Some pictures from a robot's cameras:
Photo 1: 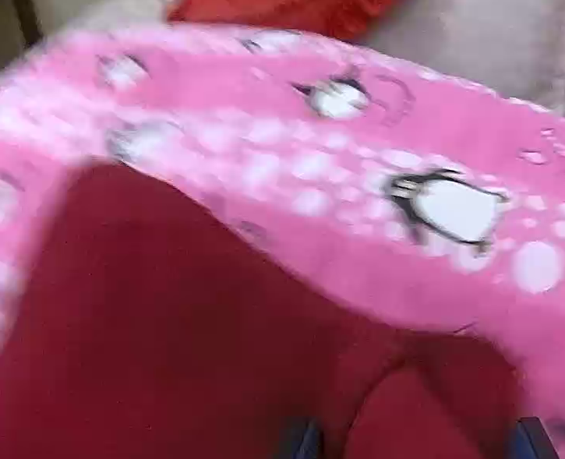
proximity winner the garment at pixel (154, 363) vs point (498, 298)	the garment at pixel (154, 363)
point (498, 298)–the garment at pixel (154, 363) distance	117mm
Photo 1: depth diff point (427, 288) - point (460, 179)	-32mm
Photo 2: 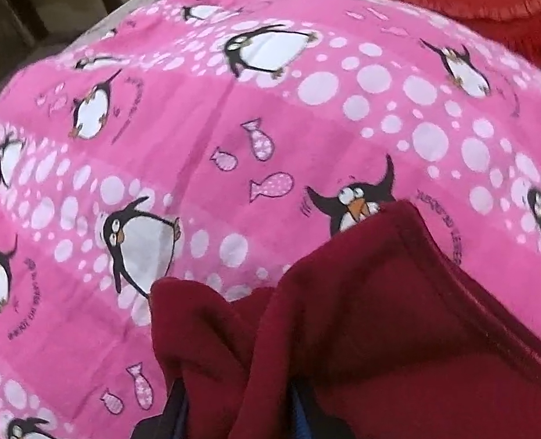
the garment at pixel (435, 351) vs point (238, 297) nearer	the garment at pixel (435, 351)
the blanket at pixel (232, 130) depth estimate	174mm
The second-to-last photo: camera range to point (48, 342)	133mm
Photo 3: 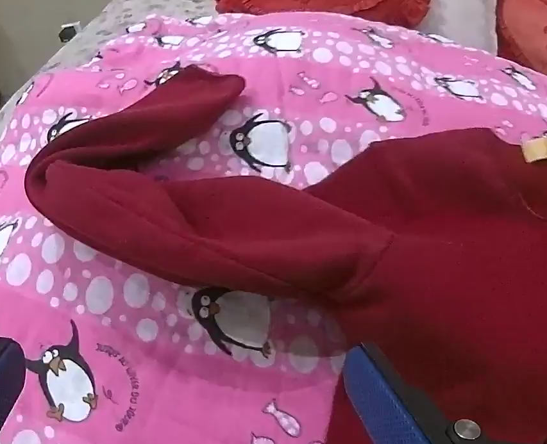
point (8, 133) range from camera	343mm
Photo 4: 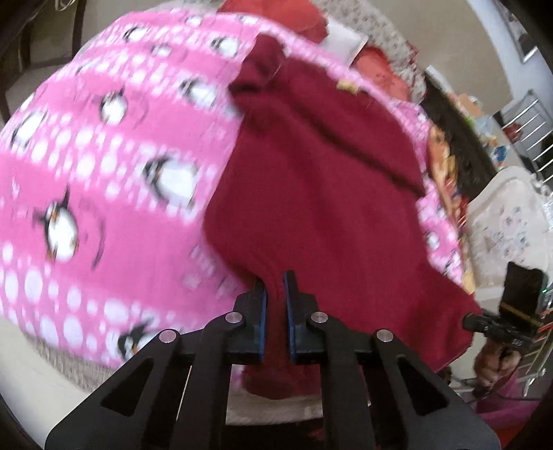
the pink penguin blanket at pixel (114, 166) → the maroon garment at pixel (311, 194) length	193mm
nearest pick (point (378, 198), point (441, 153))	point (378, 198)
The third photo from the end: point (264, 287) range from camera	145mm
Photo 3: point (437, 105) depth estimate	332mm
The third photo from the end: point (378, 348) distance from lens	111mm
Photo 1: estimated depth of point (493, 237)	170mm
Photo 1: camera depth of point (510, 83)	515mm
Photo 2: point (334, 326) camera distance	111mm
